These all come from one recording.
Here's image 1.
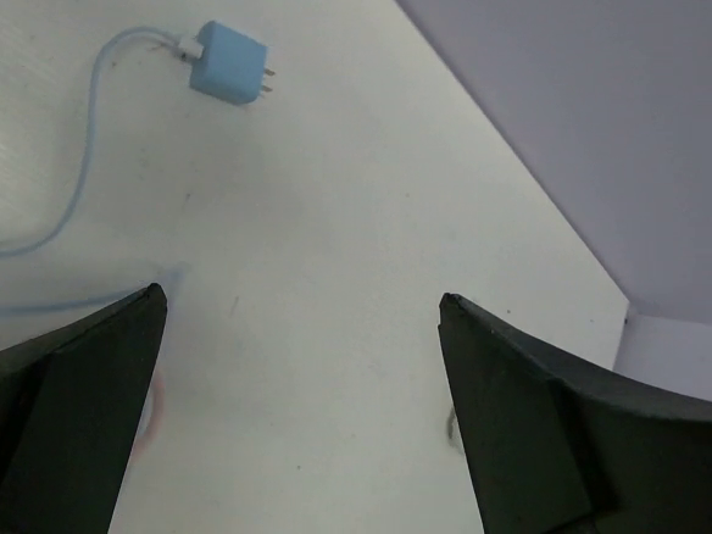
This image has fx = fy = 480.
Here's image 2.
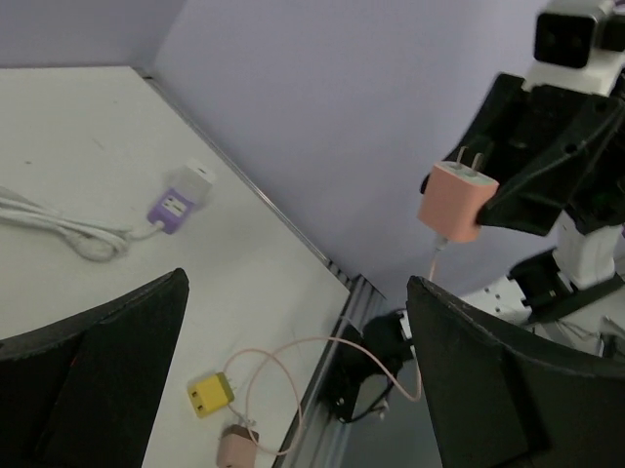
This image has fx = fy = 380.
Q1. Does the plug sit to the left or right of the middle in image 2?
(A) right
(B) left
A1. B

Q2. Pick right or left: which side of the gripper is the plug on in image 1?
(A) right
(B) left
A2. B

